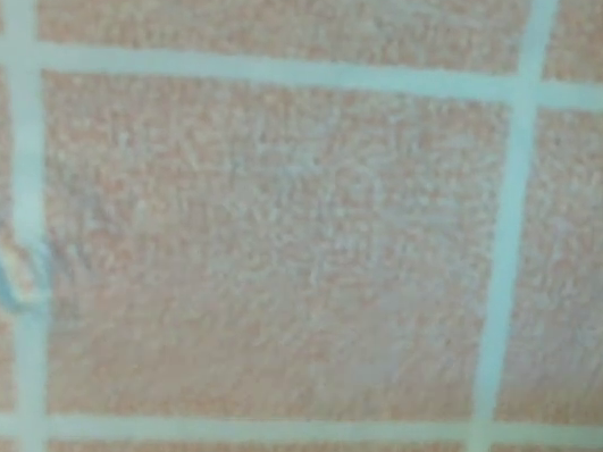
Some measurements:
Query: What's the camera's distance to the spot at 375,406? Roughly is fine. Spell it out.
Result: Four inches.
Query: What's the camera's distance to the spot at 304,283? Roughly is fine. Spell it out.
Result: Four inches.
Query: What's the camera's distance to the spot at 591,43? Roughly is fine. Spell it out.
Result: Four inches.
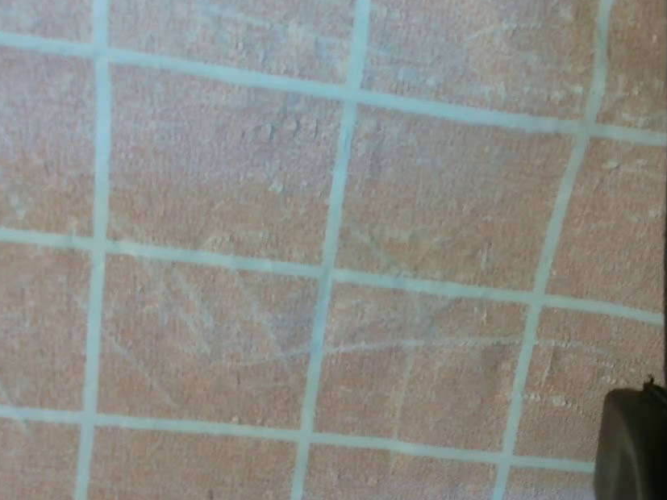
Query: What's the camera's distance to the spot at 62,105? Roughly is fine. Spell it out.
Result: Six inches.
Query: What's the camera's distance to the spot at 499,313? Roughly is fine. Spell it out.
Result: Six inches.
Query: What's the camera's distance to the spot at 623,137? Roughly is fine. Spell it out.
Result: Six inches.
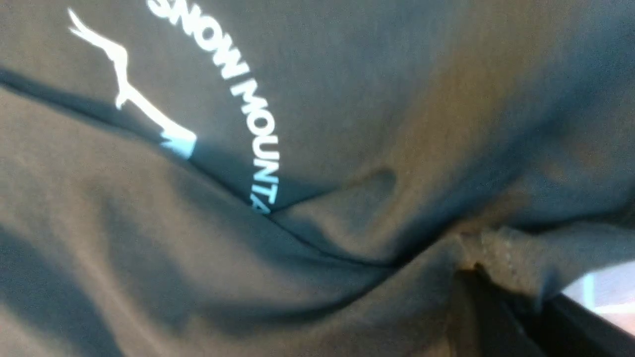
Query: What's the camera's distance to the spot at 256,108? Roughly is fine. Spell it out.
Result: Five inches.
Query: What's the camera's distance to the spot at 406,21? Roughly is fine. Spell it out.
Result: Five inches.
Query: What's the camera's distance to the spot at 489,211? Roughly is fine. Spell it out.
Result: Five inches.
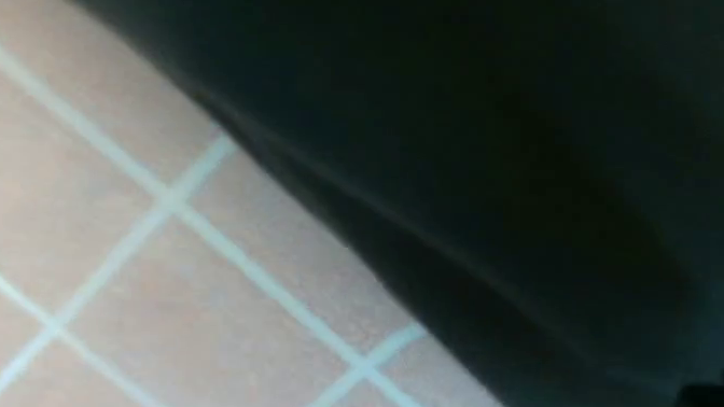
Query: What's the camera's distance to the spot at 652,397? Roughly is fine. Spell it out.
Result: Seven inches.
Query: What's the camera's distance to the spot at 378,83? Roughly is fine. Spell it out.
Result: Six inches.
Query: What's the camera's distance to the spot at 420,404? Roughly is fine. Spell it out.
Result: Seven inches.
